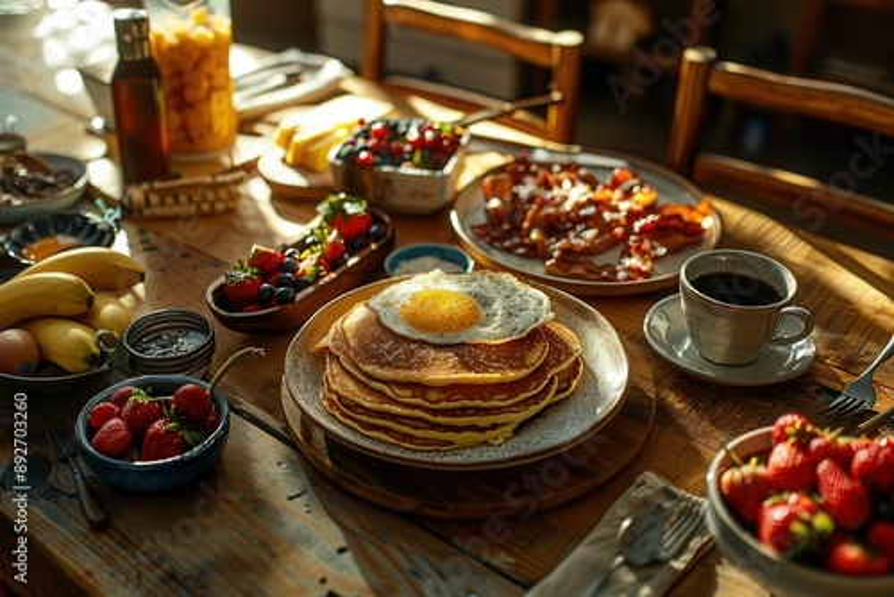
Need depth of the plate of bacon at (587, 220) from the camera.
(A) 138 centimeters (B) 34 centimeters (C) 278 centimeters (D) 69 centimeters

A

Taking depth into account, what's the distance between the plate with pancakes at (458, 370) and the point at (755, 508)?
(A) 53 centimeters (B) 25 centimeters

B

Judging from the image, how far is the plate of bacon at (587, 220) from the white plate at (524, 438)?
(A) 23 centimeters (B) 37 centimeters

B

